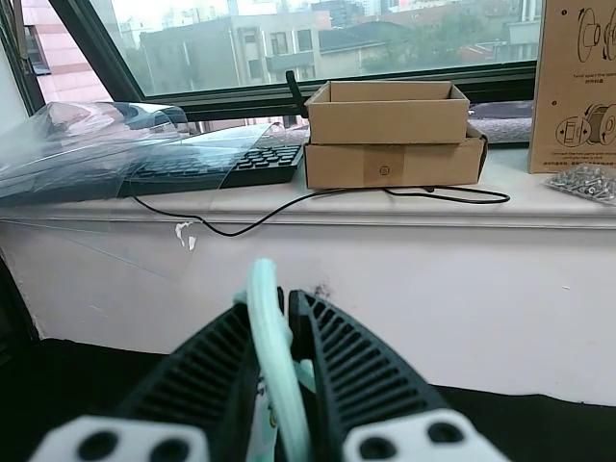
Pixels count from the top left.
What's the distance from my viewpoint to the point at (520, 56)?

69.8 cm.

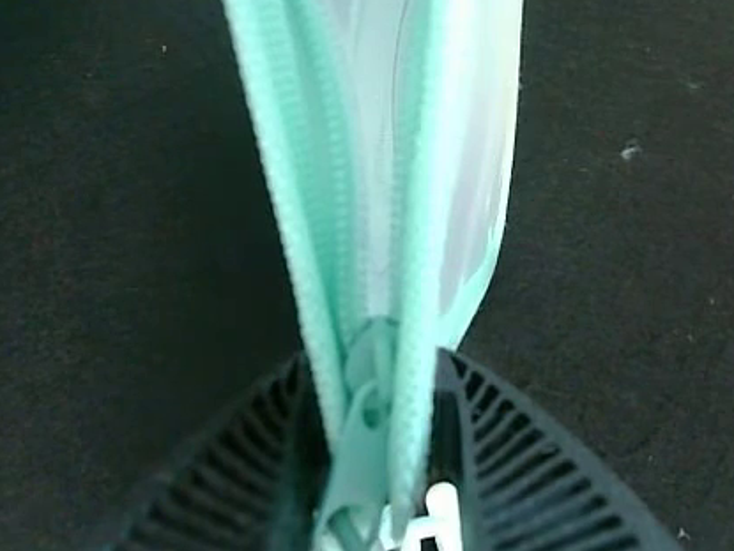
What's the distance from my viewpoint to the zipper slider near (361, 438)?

11.5 cm.

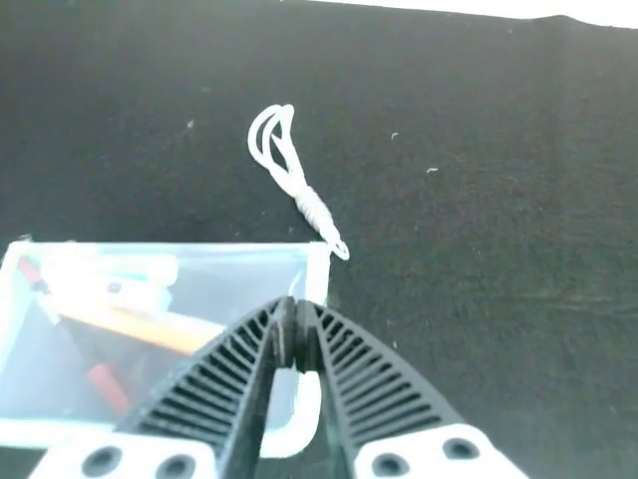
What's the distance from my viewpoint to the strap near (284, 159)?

35.3 cm.

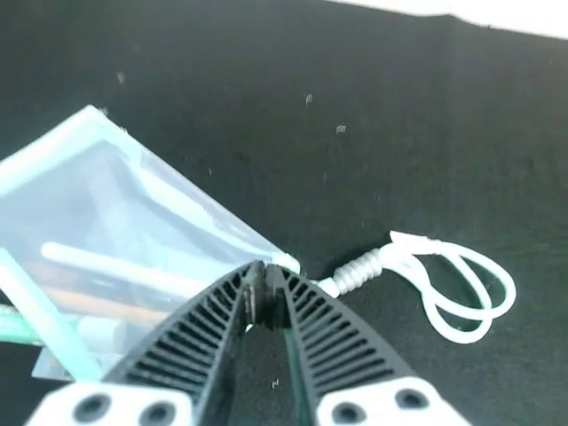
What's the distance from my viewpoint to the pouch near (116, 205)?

30.1 cm.

